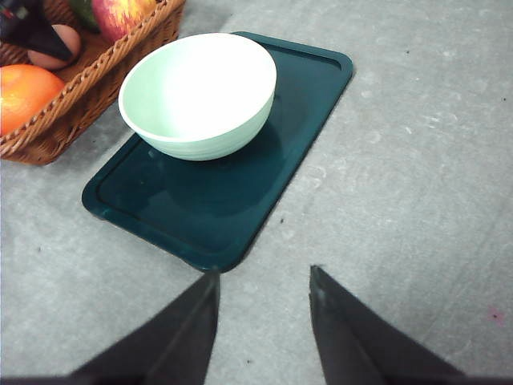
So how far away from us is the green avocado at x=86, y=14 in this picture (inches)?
16.5 in
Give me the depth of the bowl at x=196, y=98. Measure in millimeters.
356 mm
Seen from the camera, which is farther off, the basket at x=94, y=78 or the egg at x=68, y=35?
The egg
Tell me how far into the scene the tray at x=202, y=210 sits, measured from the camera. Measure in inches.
12.0 in
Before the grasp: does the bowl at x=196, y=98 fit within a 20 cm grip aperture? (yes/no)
Yes
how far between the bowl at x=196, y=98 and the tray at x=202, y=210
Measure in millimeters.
120 mm
